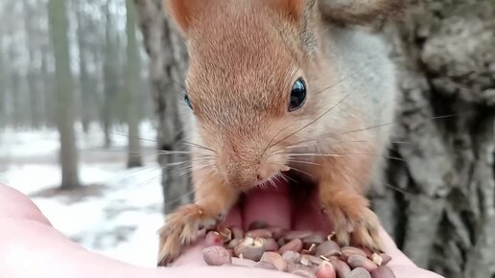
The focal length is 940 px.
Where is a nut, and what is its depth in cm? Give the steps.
Position in the image: (361, 263)
Opposite edges: (347, 259), (377, 266)
Apparent size = √((377 − 347)² + (266 − 259)²) = 31 px
Physical size ≈ 1.2 cm
Distance from the camera = focal length × physical size ÷ apparent size = 940 × 1.2 ÷ 31 = 36.4 cm
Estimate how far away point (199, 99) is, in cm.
38.6
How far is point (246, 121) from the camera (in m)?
0.370
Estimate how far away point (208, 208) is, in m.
0.416
